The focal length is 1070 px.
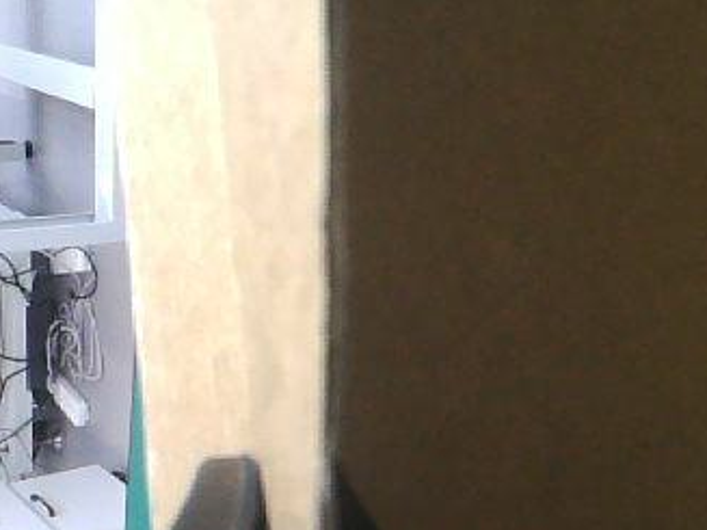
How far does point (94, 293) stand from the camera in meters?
2.627

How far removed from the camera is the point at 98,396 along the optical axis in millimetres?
2653

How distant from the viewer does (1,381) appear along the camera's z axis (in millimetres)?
2823

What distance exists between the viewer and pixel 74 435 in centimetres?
278.0

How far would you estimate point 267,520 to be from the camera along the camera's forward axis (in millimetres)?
104

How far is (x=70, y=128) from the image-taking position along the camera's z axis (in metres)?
2.761

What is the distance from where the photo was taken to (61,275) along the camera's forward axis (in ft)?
9.048
